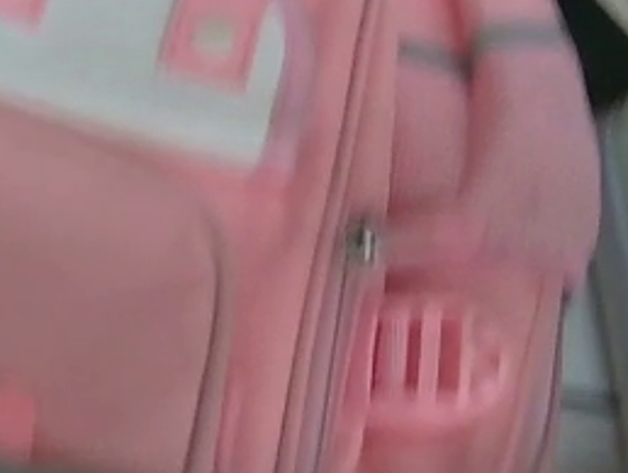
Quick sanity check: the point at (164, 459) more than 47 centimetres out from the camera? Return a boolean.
false
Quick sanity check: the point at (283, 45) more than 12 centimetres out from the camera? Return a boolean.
true
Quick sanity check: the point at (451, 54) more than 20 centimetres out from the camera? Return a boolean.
true
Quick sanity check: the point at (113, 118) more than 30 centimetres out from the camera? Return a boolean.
false
